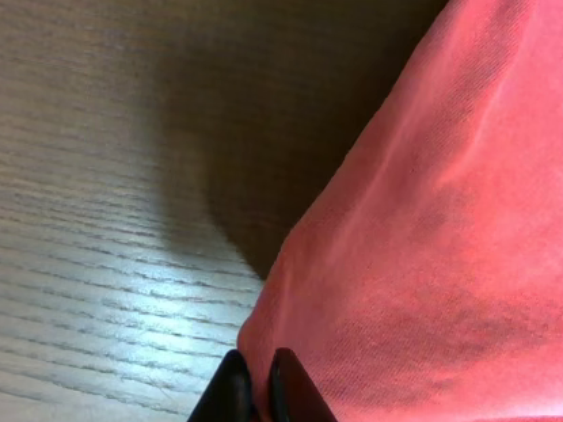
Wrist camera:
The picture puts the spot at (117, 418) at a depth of sixteen centimetres.
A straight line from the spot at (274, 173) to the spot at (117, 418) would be eleven centimetres long.
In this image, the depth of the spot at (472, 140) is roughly fifteen centimetres.
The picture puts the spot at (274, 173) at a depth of fifteen centimetres.
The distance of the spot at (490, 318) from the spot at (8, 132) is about eighteen centimetres.
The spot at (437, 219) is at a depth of fifteen centimetres.
